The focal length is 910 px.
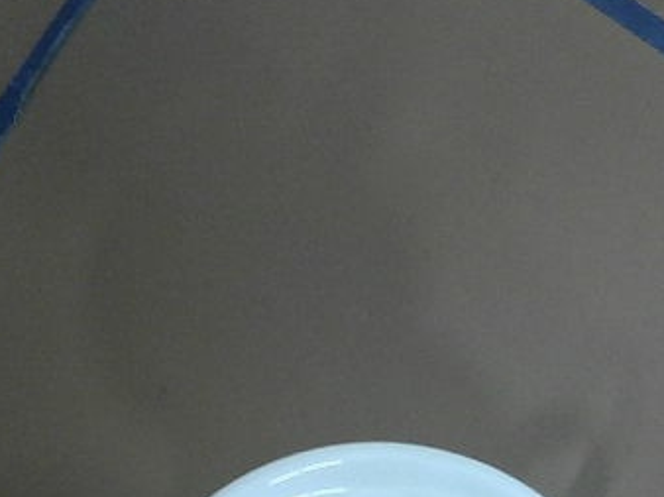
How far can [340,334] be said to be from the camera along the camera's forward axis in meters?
0.302

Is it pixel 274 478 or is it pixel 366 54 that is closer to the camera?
pixel 274 478

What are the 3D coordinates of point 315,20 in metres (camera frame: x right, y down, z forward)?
(-0.006, -0.075, 0.313)

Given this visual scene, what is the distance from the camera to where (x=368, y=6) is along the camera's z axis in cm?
31.4

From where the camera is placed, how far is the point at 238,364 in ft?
0.987

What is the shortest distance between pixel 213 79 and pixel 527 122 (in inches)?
4.15

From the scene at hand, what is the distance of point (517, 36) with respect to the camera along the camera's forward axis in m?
0.313

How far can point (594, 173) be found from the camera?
308 millimetres

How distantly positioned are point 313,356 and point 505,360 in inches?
2.52

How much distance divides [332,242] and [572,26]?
10.8 cm

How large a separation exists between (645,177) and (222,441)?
0.165 metres

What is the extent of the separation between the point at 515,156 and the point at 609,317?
0.204ft

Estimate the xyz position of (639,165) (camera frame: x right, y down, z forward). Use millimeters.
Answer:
(102, -27, 309)

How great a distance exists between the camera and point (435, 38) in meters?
0.313

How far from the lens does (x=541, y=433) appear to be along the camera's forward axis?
0.300 m

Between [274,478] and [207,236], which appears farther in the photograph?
[207,236]

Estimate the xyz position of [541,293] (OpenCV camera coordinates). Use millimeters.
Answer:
(70, 15, 305)

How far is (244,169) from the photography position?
0.307m

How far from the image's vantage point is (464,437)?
0.984ft

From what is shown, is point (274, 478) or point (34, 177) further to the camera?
point (34, 177)

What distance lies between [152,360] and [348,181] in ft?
0.289
